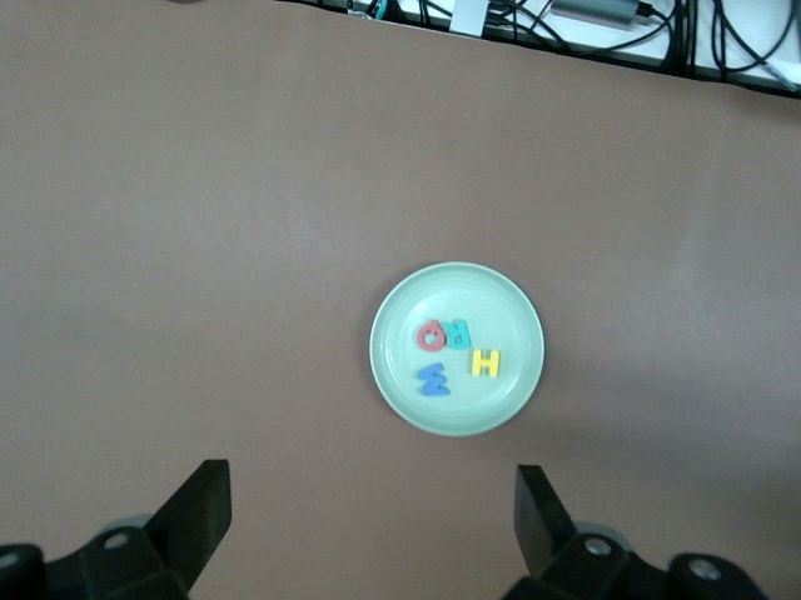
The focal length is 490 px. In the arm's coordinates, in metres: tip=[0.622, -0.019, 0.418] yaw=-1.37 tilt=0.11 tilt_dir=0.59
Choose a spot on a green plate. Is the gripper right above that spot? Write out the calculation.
Green plate: pixel (452, 313)
Where the gripper would land: (411, 362)
Gap right in the image ≈ 0.049 m
Gap up in the image ≈ 0.058 m
Image right, in the arm's axes = (cos(yaw), sin(yaw)) = (cos(-1.37), sin(-1.37)) = (0.199, -0.980)
Image up, in the arm's axes = (-sin(yaw), cos(yaw)) = (0.980, 0.199)
Move = gap right · image right + gap up · image up = 0.049 · (0.199, -0.980) + 0.058 · (0.980, 0.199) = (0.067, -0.036) m
New position = tip + move = (0.622, -0.019) + (0.067, -0.036) = (0.689, -0.055) m
Length of the move = √(0.067² + (-0.036)²) = 0.076 m
Lined up (within 0.02 m)? 0.076 ≥ 0.02, so no
